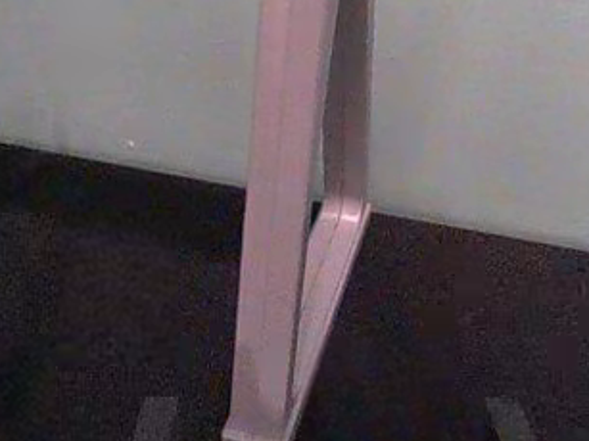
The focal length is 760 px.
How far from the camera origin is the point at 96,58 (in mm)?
426

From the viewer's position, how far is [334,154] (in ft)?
1.231

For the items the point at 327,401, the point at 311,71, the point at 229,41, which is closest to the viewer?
the point at 311,71

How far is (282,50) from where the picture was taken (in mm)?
231

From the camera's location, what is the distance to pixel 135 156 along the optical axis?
0.459 m

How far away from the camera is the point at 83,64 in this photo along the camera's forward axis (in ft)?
1.410

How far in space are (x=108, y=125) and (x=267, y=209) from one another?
0.229 m

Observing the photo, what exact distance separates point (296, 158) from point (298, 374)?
10.8cm

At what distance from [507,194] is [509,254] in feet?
0.105

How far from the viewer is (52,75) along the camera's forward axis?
439 mm

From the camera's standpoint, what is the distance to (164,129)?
1.452 ft

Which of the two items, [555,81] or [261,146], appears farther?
[555,81]

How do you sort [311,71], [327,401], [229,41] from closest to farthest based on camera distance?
[311,71] → [327,401] → [229,41]

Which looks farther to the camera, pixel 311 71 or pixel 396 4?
pixel 396 4

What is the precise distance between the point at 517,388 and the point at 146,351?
0.163 m

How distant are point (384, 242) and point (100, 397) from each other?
0.168 metres

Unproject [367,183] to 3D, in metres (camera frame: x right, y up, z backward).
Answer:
(0.038, 0.020, -0.390)

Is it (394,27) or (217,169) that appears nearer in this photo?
(394,27)

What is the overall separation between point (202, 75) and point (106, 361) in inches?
6.55

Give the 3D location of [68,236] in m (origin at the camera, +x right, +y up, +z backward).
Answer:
(-0.120, -0.008, -0.401)

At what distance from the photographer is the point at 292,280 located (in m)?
0.261

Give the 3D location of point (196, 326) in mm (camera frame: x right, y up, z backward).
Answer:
(-45, -49, -353)

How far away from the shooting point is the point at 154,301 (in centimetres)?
36.5
